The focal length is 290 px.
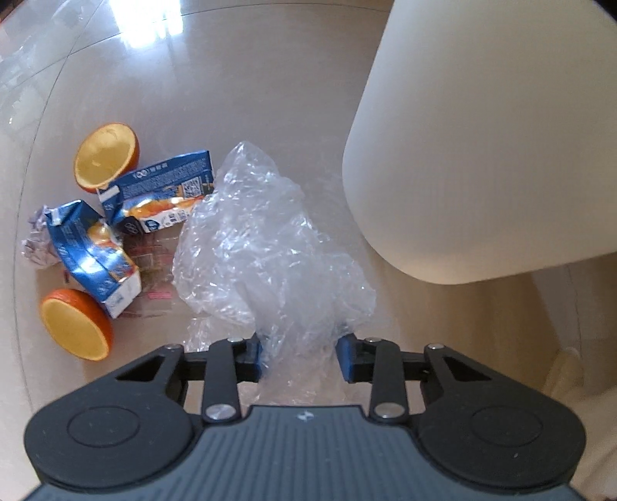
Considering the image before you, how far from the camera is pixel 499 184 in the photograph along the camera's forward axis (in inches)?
4.33

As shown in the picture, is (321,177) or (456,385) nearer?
(456,385)

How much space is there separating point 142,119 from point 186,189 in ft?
0.552

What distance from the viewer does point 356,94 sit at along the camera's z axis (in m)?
0.315

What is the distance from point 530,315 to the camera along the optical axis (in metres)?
0.249

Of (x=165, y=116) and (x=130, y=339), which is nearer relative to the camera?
(x=130, y=339)

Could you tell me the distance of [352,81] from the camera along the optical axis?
323 millimetres

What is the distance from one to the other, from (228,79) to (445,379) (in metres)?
0.388

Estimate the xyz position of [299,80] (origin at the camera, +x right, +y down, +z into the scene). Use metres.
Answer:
(-0.013, -0.234, 0.318)

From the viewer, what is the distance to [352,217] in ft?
0.875

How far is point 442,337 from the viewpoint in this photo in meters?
0.243

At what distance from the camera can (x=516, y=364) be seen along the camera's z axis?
0.233 meters

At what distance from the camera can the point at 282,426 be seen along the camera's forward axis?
0.057m

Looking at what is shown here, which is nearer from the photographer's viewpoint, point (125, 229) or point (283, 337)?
point (283, 337)

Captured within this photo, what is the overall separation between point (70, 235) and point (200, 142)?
16.9cm

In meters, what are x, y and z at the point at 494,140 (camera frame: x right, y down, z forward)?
(0.081, -0.053, 0.098)

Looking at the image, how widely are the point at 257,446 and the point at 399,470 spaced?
0.029 metres

